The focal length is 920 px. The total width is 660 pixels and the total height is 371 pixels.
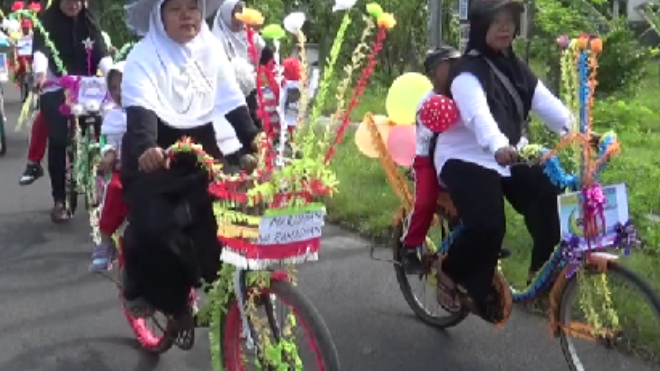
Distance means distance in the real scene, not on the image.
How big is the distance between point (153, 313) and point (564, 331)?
6.40ft

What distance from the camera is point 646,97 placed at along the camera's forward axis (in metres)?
15.0

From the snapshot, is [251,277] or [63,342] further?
[63,342]

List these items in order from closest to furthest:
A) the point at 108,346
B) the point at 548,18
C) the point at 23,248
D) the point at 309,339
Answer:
the point at 309,339
the point at 108,346
the point at 23,248
the point at 548,18

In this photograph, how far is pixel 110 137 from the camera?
4402mm

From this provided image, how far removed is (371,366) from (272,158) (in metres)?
1.56

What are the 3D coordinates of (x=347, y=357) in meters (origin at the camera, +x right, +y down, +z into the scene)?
(0.09, 0.88, 4.72)

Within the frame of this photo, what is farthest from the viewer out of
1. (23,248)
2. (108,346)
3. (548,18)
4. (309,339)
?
(548,18)

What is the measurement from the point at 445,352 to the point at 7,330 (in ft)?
7.92

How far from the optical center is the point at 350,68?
3590 mm

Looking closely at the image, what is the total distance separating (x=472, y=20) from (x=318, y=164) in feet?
4.79

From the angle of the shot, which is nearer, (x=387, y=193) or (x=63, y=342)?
(x=63, y=342)

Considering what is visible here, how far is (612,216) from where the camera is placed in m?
3.93

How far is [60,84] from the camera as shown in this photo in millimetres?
7180

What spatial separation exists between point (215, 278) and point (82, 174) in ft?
10.8

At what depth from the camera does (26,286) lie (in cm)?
585

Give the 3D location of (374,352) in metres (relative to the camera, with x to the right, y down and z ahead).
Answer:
(0.23, 0.87, 4.81)

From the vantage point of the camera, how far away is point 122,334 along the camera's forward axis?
5.04 meters

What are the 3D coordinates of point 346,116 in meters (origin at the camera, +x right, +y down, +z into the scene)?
(0.07, -0.28, 3.71)

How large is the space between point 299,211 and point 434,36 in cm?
472

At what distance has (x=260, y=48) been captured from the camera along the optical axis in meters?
7.64

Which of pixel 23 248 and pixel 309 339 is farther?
pixel 23 248

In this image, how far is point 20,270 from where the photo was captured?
616cm
